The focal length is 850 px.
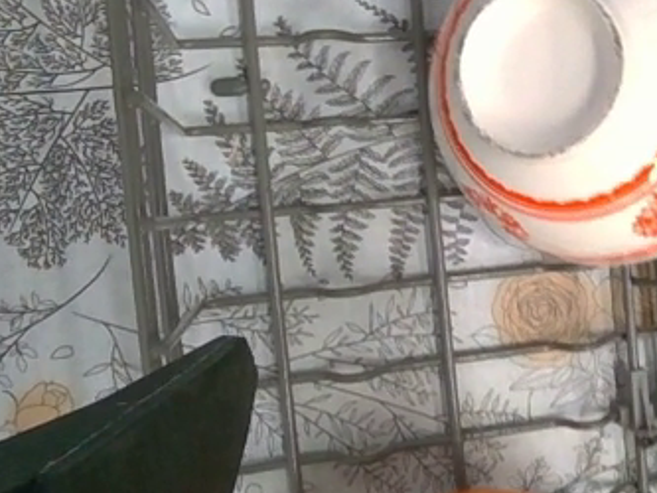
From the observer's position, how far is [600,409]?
0.310 metres

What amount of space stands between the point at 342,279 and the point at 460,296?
0.043 metres

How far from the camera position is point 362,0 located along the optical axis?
0.301 m

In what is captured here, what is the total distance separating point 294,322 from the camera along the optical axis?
0.305 metres

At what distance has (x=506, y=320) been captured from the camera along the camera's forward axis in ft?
1.007

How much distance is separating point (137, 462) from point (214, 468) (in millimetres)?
27

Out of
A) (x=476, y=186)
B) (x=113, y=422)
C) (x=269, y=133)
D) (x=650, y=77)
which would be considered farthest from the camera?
(x=269, y=133)

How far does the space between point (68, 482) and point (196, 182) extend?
0.216 m

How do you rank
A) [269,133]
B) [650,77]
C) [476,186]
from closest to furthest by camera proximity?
[650,77]
[476,186]
[269,133]

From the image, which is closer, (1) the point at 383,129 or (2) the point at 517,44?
(2) the point at 517,44

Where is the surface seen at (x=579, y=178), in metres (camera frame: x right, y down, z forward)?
(0.068, -0.019, 0.225)

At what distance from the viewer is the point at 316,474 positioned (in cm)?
30.7

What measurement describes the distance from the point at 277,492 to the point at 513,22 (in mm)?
181

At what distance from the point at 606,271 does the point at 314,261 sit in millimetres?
108

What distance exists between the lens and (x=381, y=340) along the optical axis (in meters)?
0.306

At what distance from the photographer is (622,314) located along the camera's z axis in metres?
0.308

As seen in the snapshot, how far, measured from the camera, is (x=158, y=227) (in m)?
0.302

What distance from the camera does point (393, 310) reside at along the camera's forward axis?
0.305m

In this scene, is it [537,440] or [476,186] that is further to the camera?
[537,440]

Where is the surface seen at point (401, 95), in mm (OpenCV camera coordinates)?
(27, -54, 303)

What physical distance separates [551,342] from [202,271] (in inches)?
4.95

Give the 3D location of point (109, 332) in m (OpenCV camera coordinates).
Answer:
(-0.070, 0.028, 0.303)
